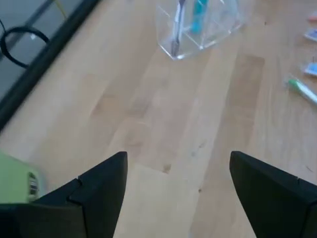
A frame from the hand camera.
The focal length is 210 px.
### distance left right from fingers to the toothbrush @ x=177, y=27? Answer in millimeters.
20 millimeters to the right

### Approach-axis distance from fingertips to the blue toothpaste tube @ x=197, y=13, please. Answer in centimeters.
31.1 centimeters

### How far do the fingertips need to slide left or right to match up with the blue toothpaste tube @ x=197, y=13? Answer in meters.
0.058 meters to the right

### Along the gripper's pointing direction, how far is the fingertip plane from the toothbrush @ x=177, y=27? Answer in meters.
0.275 meters

